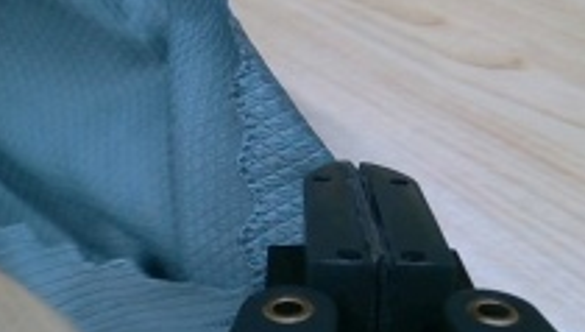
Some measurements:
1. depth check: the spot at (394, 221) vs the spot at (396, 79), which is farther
the spot at (396, 79)
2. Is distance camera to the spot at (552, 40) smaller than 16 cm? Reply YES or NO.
NO
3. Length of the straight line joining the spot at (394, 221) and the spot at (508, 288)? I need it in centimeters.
about 9.3 cm
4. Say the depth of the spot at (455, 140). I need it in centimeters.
about 19.6 cm
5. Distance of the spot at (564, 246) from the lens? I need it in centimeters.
about 17.2 cm
